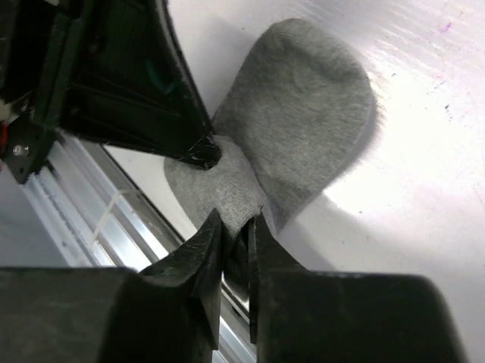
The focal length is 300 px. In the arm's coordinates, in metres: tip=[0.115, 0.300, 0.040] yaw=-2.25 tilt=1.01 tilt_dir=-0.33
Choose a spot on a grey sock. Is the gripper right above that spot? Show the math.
Grey sock: pixel (303, 106)
Where the gripper would land: (266, 213)
Error right in the image: about 0.025 m
Error up in the image: about 0.060 m
Image right, in the arm's axes = (cos(yaw), sin(yaw)) = (cos(-2.25), sin(-2.25)) = (-0.628, -0.778)
Image up, in the arm's axes = (-sin(yaw), cos(yaw)) = (0.778, -0.628)
Move = error right * image right + error up * image up = 0.025 * (-0.628, -0.778) + 0.060 * (0.778, -0.628) = (0.031, -0.057) m
New position = tip + move = (0.115, 0.300) + (0.031, -0.057) = (0.146, 0.243) m
Distance to move = sqrt(0.031^2 + (-0.057)^2) = 0.065 m
Lined up (within 0.02 m)? 0.065 >= 0.02, so no
